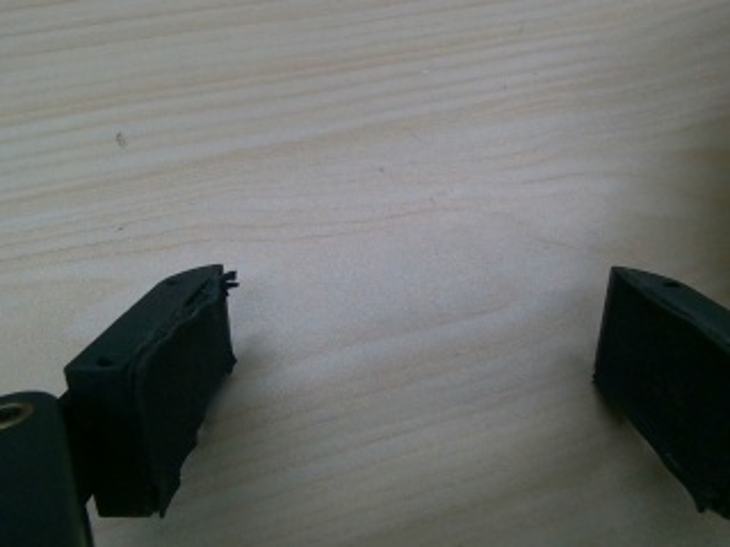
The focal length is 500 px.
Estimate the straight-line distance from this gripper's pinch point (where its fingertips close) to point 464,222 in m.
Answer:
0.02

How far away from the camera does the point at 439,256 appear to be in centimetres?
11.6

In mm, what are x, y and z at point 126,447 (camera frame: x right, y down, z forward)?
(-31, 23, 65)

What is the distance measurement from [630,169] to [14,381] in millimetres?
154

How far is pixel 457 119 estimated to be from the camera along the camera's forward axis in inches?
5.40

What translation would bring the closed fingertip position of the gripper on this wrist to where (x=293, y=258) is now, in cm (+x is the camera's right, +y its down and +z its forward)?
(-2.9, -1.0, 0.4)

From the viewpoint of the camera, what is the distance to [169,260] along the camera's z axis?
116 millimetres

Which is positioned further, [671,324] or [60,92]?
[60,92]

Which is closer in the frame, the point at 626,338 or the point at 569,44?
the point at 626,338

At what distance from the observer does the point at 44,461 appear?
5.4 centimetres

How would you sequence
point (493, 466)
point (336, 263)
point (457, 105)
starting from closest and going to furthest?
1. point (493, 466)
2. point (336, 263)
3. point (457, 105)

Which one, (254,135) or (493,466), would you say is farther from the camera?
(254,135)

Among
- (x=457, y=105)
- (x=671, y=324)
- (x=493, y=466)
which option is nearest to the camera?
(x=671, y=324)

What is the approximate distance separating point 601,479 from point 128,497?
81mm

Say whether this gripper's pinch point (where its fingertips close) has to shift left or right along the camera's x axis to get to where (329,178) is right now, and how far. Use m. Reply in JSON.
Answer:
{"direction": "left", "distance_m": 0.021}

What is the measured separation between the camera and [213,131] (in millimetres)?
135

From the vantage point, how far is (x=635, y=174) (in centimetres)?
12.8

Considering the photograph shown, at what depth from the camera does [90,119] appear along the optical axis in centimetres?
13.8

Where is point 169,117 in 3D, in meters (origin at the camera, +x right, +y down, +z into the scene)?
(-0.054, -0.044, 0.138)

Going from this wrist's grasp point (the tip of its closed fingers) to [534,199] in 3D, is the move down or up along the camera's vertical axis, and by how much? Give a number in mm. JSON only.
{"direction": "up", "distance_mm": 25}

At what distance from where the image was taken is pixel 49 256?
11.7 cm

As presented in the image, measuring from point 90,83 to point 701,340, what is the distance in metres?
0.16

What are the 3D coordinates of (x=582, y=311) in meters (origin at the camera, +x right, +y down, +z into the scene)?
(0.049, 0.008, 0.109)

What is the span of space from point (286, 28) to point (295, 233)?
7.8cm

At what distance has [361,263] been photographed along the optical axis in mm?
116

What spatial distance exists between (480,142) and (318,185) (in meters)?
0.05
